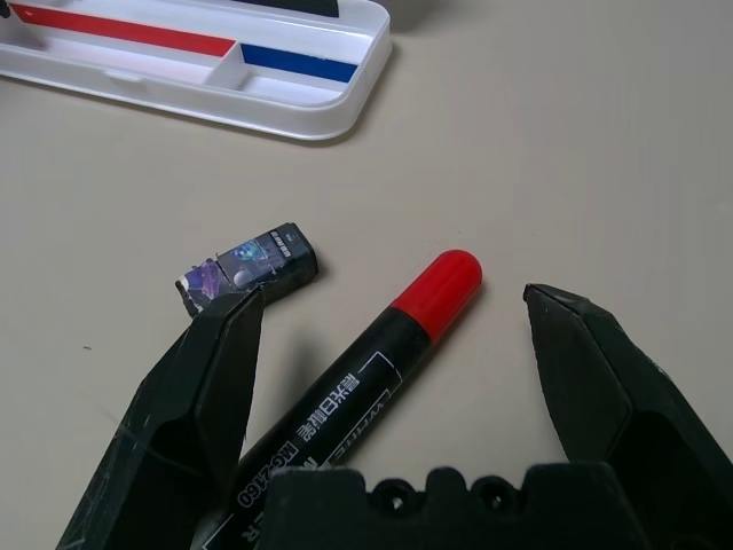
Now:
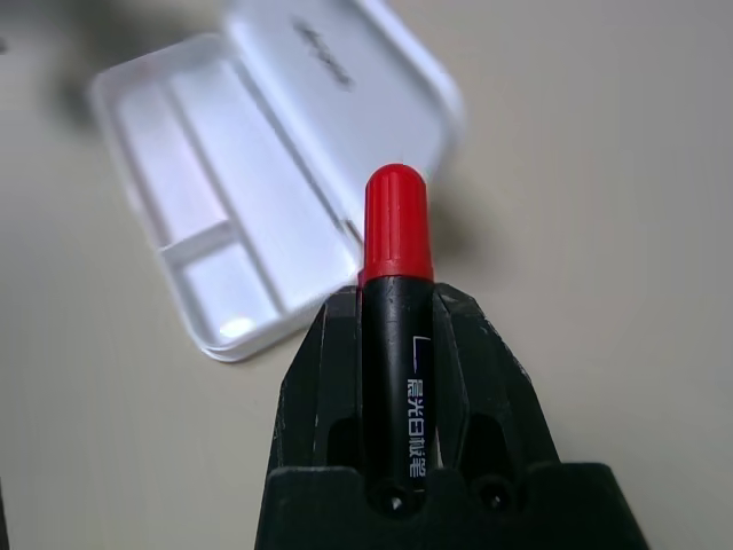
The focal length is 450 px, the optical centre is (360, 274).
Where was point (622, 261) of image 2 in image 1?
[489, 102]
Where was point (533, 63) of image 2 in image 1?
out of view
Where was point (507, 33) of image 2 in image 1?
out of view
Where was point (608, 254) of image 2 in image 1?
[474, 99]
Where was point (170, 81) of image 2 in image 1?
out of view
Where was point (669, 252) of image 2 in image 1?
[532, 86]
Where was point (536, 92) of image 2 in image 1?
out of view
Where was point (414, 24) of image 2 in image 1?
out of view
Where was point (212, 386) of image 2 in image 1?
[18, 343]
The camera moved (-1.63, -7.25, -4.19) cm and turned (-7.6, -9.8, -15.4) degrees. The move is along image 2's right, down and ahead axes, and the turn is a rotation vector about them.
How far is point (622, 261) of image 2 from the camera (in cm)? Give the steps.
In image 1: (489, 102)
Lens distortion: small
Without the rotation = (489, 102) rotated by (7.6, 9.8, 15.4) degrees = (645, 72)
Shift in y = 72 - 261 = -189 px
Pixels from centre = 72 - 274 = -202 px
Depth = (focal length × move down - pixels from centre × move ahead) / shift = (450 × (-7.25) - (-202) × (-4.19)) / (-189) = (-3262.5 - 846.38) / (-189) = -4108.88 / (-189) = 21.7 cm
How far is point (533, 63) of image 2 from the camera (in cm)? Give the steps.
In image 1: out of view, so can't triangulate
Depth ≈ 27.8 cm
